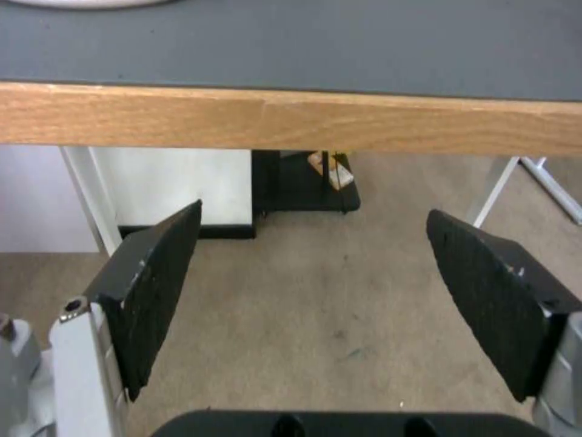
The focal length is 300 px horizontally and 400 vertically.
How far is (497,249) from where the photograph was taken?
0.089 m

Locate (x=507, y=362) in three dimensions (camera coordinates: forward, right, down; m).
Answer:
(0.082, 0.062, 0.030)

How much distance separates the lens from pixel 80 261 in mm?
1009

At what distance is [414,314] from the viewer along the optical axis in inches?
37.80

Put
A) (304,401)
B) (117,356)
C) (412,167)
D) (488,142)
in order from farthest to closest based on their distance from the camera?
(412,167), (304,401), (488,142), (117,356)

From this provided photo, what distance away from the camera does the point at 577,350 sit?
2.64 inches

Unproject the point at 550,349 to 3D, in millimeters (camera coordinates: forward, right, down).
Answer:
(73, 65, 24)

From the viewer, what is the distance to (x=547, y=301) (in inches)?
2.86

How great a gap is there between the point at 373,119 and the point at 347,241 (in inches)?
39.41

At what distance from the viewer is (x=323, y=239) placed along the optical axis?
112.8cm

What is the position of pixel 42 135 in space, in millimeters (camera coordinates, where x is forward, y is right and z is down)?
(138, -116, -30)

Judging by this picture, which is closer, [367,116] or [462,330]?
[367,116]

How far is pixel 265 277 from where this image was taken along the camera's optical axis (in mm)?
1013

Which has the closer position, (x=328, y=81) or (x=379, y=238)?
(x=328, y=81)

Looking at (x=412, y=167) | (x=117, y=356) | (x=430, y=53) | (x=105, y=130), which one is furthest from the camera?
(x=412, y=167)

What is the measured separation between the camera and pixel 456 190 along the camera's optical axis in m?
1.364

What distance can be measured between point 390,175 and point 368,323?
25.19 inches

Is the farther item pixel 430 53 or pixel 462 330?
pixel 462 330

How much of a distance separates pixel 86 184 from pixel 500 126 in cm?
98.5

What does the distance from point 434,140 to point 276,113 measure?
8.5 centimetres

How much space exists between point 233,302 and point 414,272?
2.119 feet

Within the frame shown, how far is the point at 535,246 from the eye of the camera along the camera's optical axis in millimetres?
1188

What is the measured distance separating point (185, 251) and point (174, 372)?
81.4cm
